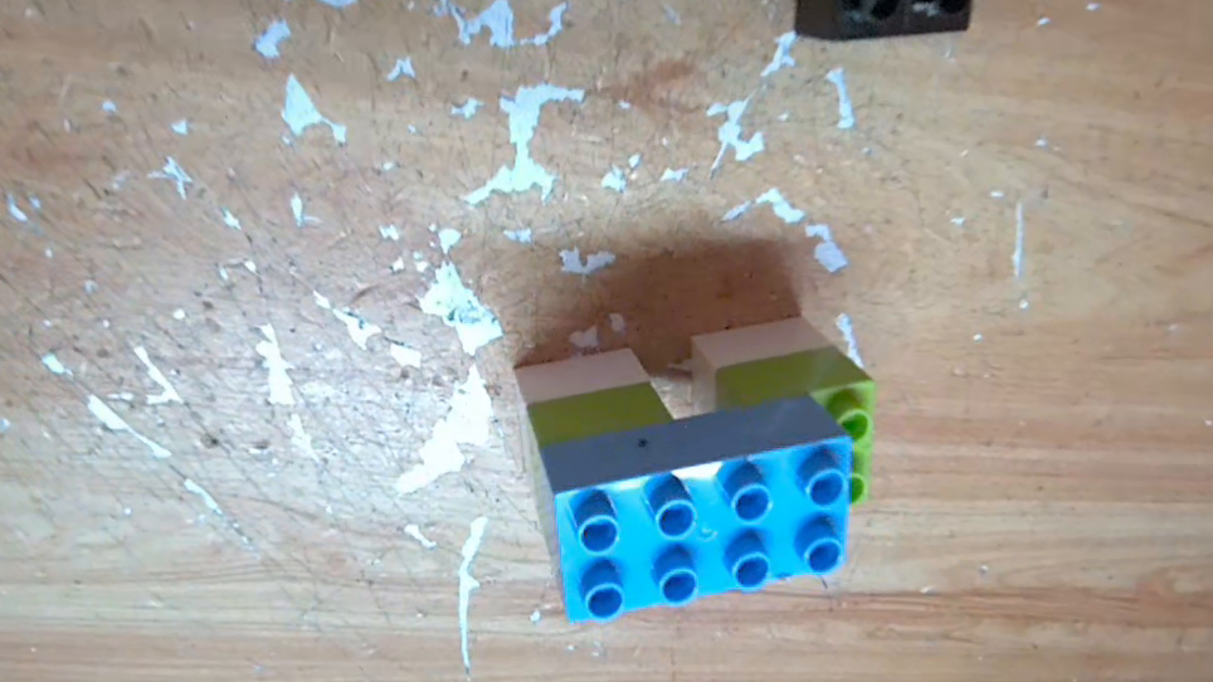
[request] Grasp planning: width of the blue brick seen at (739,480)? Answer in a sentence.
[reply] A gripper closing on the blue brick seen at (739,480) needs an opening of about 0.036 metres.
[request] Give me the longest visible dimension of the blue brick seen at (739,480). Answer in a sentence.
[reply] At its longest, the blue brick seen at (739,480) measures roughly 0.063 metres.
